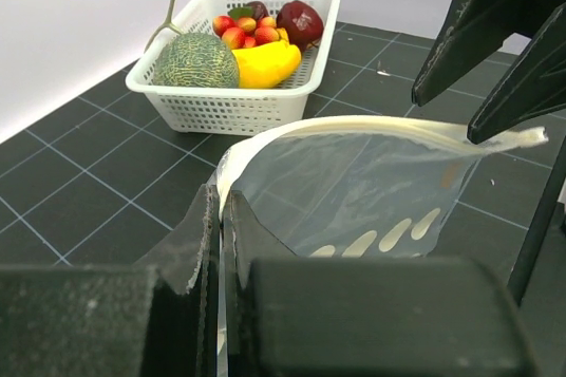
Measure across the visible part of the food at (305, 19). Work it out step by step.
True size ≈ 6.2 cm
Edge pixels: (288, 34), (316, 11)
Size in pixels = sqrt((316 - 288)^2 + (34 - 11)^2) = 36 px
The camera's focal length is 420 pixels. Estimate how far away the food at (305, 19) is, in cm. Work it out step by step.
Distance = focal length * true size / size in pixels = 420 * 6.2 / 36 = 72.3 cm
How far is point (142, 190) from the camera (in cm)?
54.2
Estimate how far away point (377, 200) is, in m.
0.217
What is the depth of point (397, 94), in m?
0.618
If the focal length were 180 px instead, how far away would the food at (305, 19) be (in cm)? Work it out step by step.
Distance = focal length * true size / size in pixels = 180 * 6.2 / 36 = 31.0 cm
